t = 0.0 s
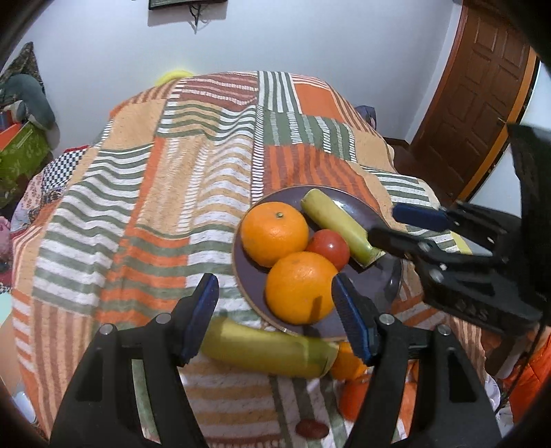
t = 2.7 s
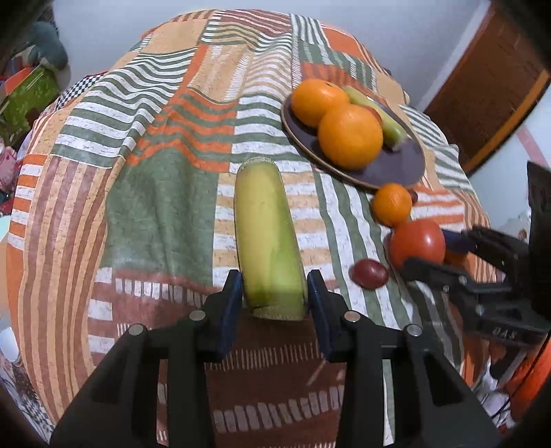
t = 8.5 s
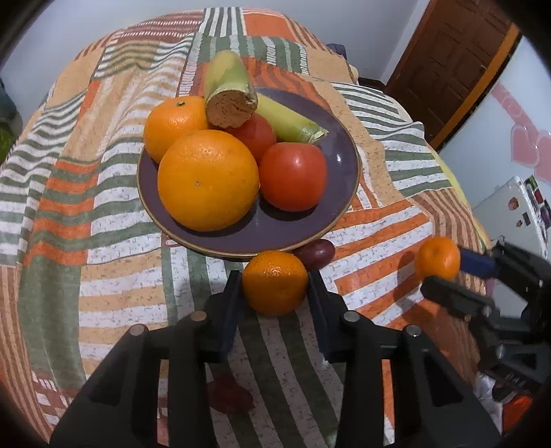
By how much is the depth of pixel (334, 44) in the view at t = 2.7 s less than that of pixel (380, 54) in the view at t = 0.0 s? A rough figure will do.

64 centimetres

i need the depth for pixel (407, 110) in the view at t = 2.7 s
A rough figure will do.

32 centimetres

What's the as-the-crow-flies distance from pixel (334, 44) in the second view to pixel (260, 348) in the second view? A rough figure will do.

62 centimetres

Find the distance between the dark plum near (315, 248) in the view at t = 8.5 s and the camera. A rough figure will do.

13 centimetres

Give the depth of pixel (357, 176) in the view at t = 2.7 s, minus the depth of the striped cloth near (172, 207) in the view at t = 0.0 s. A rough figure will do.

-6 centimetres

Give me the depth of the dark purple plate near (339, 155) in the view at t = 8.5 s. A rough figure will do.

18 centimetres

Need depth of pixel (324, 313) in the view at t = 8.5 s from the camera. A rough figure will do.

8 centimetres

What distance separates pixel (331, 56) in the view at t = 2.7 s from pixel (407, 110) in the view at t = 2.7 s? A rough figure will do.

20 centimetres

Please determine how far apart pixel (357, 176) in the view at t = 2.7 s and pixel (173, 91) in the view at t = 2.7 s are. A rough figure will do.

27 centimetres

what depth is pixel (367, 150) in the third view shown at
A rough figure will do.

19 centimetres

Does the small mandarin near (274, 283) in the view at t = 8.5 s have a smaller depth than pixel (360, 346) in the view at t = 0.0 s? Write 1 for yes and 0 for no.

0

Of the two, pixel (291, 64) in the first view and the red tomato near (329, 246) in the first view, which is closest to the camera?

The red tomato near (329, 246) in the first view

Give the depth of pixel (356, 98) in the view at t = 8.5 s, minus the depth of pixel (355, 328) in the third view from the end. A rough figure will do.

18 centimetres

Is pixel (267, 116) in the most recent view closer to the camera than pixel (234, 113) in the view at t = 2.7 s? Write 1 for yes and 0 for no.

1

